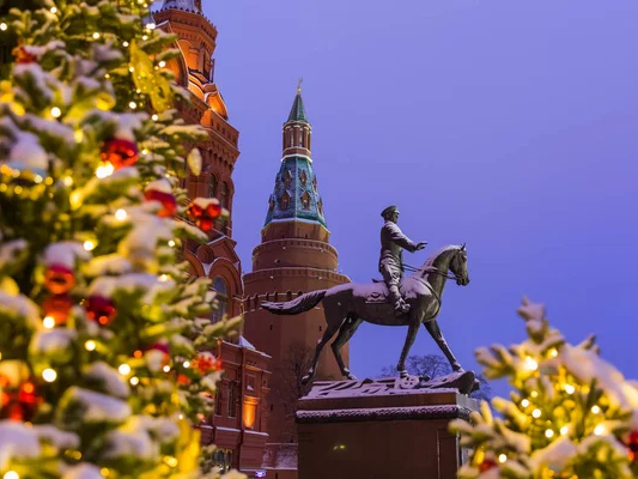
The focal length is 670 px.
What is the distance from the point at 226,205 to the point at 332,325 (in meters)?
28.1

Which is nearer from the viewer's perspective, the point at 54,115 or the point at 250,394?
the point at 54,115

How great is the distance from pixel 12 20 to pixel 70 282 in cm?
269

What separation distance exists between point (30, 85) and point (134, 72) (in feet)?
5.12

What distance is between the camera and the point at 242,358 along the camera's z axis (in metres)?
38.3

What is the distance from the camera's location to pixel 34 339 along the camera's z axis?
345cm

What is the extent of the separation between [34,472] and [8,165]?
1.64 m

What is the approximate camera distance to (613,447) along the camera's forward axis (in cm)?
439

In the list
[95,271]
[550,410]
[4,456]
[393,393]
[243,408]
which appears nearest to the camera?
[4,456]

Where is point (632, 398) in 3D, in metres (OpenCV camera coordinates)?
(2.25, 1.14, 4.72)

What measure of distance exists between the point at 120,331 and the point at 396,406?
27.0ft

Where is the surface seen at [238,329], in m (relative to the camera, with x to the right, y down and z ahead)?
(-0.70, 0.79, 5.83)

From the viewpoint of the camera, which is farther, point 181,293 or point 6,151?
point 181,293

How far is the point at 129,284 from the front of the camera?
366 cm

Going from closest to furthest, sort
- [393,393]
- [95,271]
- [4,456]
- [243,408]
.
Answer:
1. [4,456]
2. [95,271]
3. [393,393]
4. [243,408]

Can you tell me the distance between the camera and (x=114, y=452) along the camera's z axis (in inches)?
130

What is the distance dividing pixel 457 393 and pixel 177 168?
720cm

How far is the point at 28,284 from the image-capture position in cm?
401

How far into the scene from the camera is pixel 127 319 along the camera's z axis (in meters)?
3.92

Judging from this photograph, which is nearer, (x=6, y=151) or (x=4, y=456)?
(x=4, y=456)

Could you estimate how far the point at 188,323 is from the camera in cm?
487

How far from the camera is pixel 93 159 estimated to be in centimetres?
418

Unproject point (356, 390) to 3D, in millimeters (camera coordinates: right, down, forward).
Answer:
(671, 2736, 12004)
